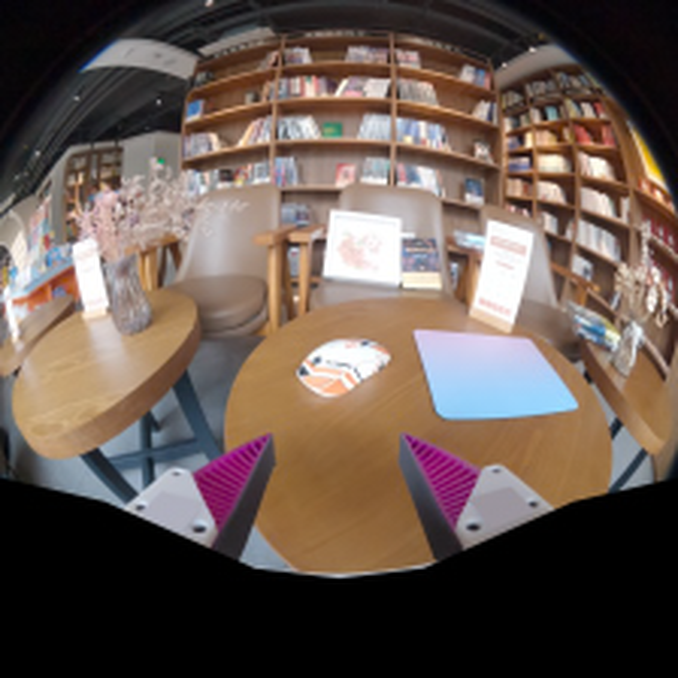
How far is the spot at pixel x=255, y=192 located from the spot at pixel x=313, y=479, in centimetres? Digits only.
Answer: 113.8
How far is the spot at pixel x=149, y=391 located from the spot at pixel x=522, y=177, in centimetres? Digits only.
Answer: 401.4
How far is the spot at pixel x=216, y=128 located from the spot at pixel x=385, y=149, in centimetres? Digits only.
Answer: 145.7
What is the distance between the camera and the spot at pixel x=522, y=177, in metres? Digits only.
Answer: 2.322
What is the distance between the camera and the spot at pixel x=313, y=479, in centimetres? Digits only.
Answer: 20.9
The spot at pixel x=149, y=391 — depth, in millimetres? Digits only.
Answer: 301
